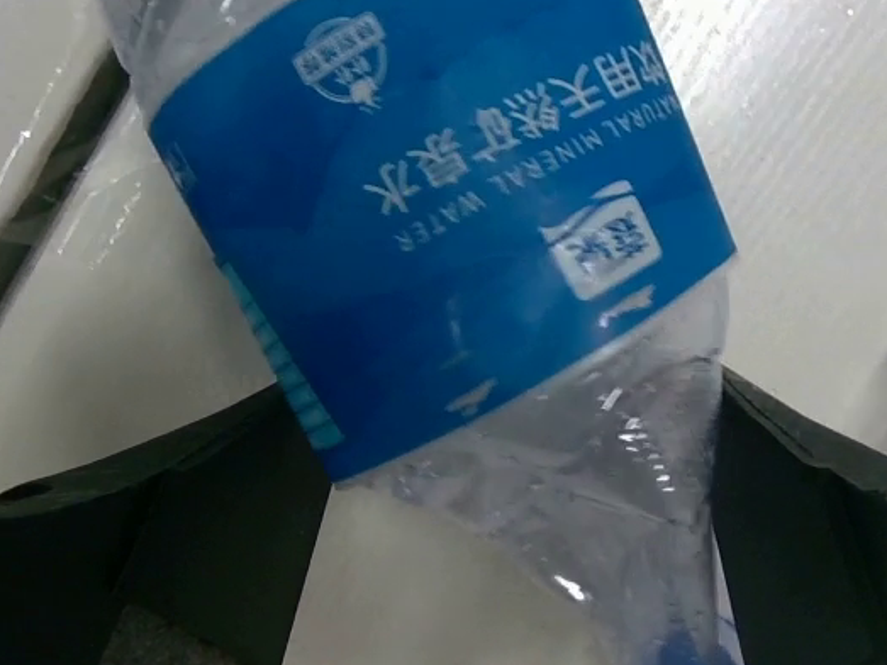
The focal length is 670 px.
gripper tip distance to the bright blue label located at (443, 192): 0.068 meters
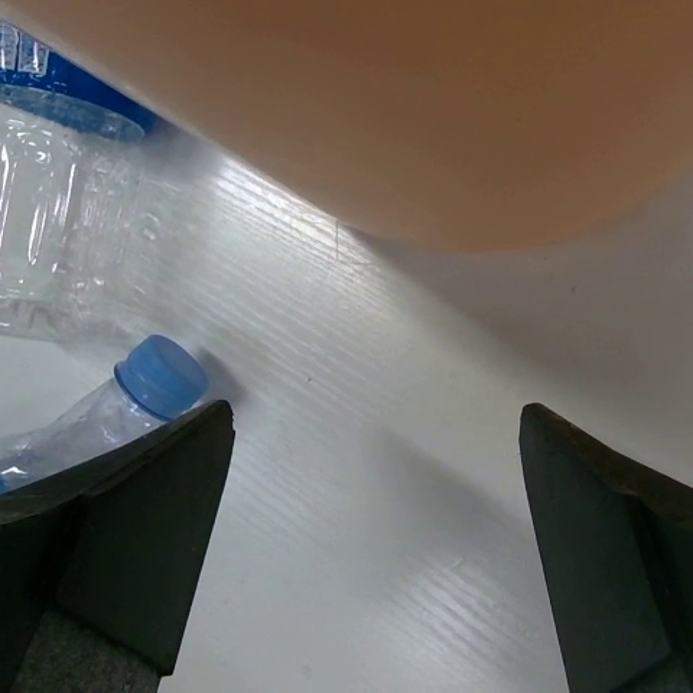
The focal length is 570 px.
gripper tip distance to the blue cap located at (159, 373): 0.113 meters
